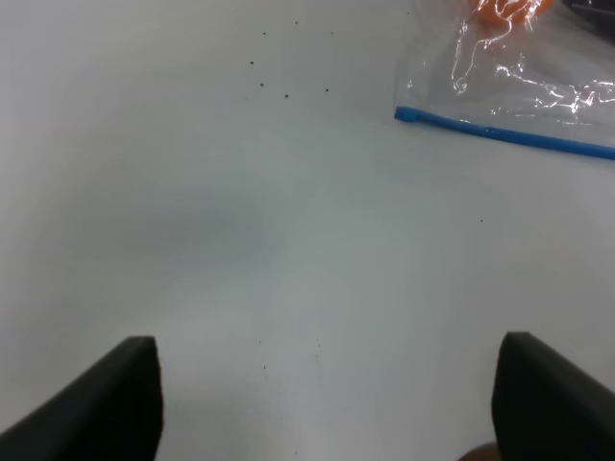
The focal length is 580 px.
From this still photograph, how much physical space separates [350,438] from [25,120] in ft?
0.669

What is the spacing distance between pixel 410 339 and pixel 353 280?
35 mm

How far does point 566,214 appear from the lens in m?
0.275

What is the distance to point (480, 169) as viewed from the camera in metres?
0.278

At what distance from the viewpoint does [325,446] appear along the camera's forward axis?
9.56 inches

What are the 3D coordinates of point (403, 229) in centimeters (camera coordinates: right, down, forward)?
(4.4, 0.1, 26.8)

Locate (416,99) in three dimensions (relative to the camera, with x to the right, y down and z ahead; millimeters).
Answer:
(53, -62, 284)

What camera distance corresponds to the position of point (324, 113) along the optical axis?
11.03 inches

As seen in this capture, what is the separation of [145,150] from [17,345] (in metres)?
0.100

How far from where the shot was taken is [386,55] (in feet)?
0.949

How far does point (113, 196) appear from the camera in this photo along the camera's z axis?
0.870ft

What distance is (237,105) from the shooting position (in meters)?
0.279

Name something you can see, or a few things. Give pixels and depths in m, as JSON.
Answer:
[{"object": "blue strip", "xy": [408, 114], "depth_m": 0.282}]

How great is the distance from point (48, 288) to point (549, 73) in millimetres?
254

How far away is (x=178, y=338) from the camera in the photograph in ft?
0.822
